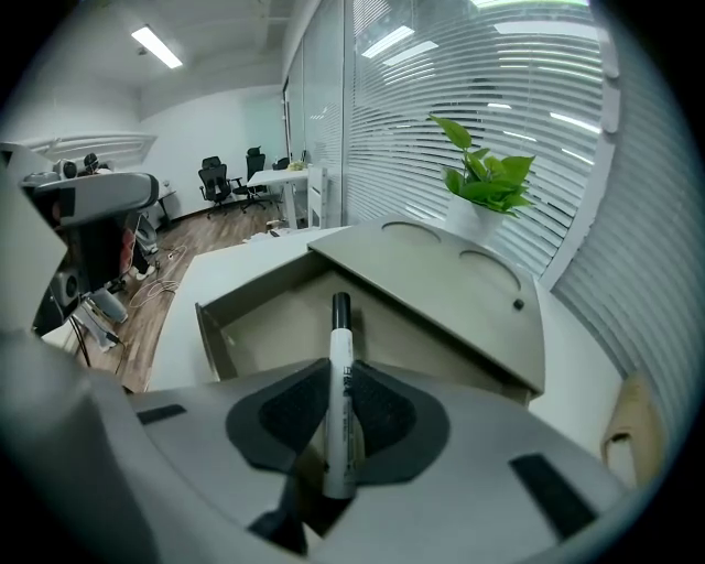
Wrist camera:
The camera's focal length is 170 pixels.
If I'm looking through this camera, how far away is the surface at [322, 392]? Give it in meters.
0.095 meters.
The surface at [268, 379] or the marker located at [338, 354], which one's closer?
The surface at [268, 379].
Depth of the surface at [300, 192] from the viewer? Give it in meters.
2.112 meters.
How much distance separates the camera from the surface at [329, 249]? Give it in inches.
6.8 inches.
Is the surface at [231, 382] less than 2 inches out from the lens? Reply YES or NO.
NO.
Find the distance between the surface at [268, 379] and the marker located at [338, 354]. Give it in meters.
0.054 meters.
